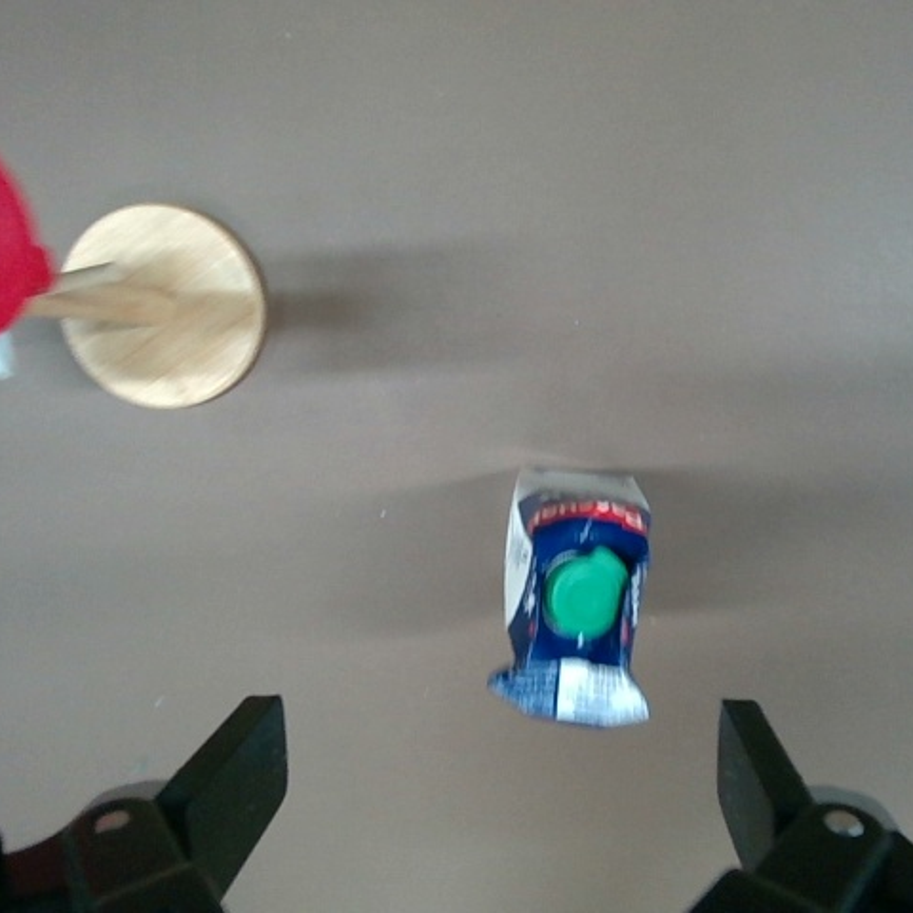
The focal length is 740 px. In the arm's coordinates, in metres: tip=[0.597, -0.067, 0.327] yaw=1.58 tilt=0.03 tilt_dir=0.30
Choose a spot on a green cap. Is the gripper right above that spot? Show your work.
Green cap: pixel (586, 584)
Going straight down, the gripper lands at: (520, 569)
Offset right in the image: about 0.027 m
Offset up in the image: about -0.003 m
Image right, in the arm's axes = (cos(yaw), sin(yaw)) = (cos(1.58), sin(1.58)) = (-0.009, 1.000)
Image up, in the arm's axes = (-sin(yaw), cos(yaw)) = (-1.000, -0.009)
Move = offset right * image right + offset up * image up = 0.027 * (-0.009, 1.000) + (-0.003) * (-1.000, -0.009) = (0.003, 0.027) m
Target = tip + move = (0.597, -0.067) + (0.003, 0.027) = (0.600, -0.040) m
Distance to move = sqrt(0.003^2 + 0.027^2) = 0.027 m
Lined up (within 0.02 m)? 0.027 >= 0.02, so no
